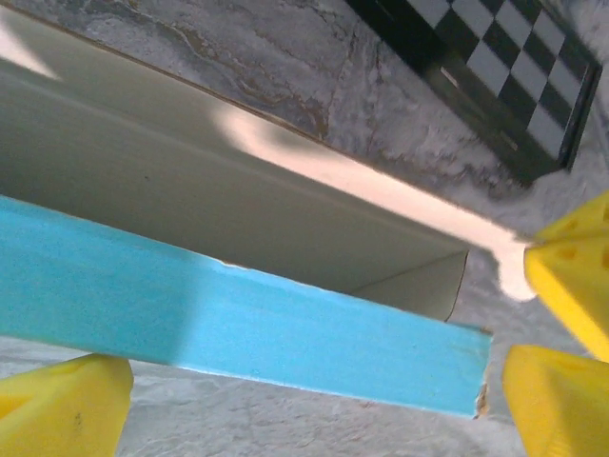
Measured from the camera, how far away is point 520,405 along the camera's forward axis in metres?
0.087

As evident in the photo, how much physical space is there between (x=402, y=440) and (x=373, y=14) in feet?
1.097

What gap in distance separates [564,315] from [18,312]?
140 mm

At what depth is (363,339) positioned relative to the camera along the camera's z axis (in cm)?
9.9

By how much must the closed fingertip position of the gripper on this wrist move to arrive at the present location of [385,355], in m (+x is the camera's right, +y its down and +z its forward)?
(0.020, -0.001, 0.009)

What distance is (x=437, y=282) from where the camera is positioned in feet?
0.492

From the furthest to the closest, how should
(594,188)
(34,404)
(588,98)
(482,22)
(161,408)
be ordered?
(594,188) → (588,98) → (482,22) → (161,408) → (34,404)

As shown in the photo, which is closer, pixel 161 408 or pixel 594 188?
pixel 161 408

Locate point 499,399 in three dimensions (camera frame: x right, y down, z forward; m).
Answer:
(0.150, 0.134, 0.292)

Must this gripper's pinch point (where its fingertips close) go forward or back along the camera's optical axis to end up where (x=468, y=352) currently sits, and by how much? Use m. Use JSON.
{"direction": "forward", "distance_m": 0.018}

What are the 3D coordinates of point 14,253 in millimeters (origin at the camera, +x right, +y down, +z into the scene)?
(-60, 5, 75)

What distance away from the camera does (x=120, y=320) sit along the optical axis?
81 millimetres

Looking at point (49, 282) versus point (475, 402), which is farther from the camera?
point (475, 402)

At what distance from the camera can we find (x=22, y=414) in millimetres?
64

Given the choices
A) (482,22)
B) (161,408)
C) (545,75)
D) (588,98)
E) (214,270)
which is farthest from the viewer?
(588,98)

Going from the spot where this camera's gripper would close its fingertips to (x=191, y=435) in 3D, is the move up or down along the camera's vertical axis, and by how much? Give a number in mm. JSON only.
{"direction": "down", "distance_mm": 75}

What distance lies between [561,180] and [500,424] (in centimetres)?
26.5

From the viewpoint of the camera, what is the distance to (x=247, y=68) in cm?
26.7

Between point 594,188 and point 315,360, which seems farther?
point 594,188

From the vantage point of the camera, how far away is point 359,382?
99mm

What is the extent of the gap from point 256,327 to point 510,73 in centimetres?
35.4

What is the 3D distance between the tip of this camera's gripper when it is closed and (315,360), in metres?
0.003

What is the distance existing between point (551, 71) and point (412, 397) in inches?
15.43

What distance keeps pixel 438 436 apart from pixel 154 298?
254 millimetres

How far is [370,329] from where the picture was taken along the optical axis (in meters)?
0.100

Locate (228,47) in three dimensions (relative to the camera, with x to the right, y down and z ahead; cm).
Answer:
(-5.7, -12.9, 26.4)

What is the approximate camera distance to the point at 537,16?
1.244 feet
